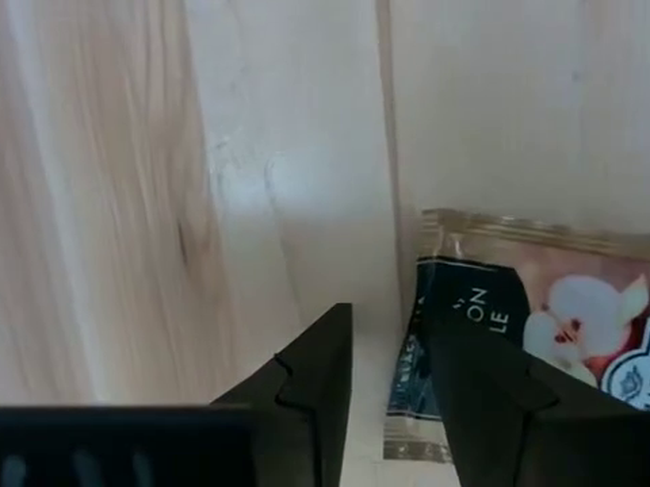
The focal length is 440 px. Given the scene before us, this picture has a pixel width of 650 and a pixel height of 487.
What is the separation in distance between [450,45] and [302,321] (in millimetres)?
71

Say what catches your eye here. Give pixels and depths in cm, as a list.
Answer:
- pale tea sachet (595,337): 9.8 cm

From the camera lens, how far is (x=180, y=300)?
113mm

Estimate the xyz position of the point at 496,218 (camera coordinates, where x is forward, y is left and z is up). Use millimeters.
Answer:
(96, -39, 6)

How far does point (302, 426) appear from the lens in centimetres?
5.3

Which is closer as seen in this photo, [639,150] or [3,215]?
[639,150]

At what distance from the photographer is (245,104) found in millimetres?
101

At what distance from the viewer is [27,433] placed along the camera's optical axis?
0.118ft

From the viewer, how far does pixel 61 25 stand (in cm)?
10.4

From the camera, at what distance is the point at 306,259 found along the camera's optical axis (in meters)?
0.10

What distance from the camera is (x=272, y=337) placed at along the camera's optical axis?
4.36 inches

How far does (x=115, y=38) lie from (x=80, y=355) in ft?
0.27

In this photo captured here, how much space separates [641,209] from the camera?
9.1cm

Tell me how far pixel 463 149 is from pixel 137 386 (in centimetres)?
10.3

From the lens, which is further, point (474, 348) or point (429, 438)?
point (429, 438)

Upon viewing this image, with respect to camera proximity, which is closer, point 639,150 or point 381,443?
point 639,150

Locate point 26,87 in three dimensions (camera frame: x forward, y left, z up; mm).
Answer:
(108, 70, 37)
